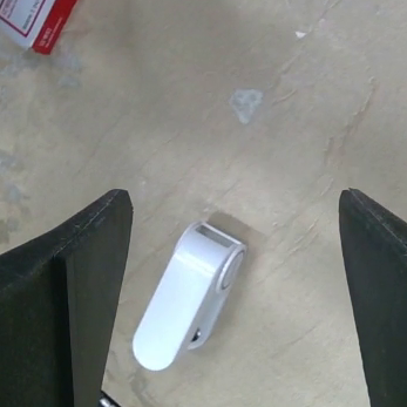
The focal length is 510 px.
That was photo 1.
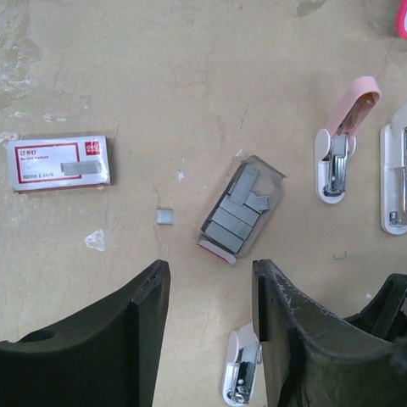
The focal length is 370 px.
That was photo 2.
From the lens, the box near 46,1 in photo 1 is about 270 millimetres away.
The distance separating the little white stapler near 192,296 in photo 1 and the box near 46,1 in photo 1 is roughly 171 millimetres.
